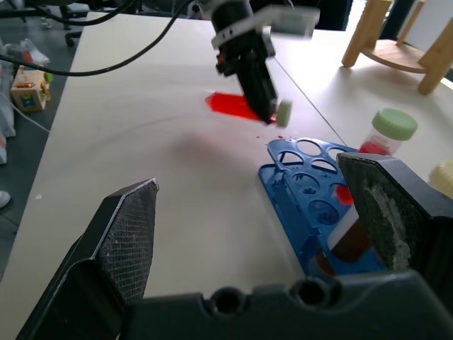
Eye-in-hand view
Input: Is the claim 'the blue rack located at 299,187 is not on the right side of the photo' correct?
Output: no
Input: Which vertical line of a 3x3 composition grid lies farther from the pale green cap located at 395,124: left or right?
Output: left
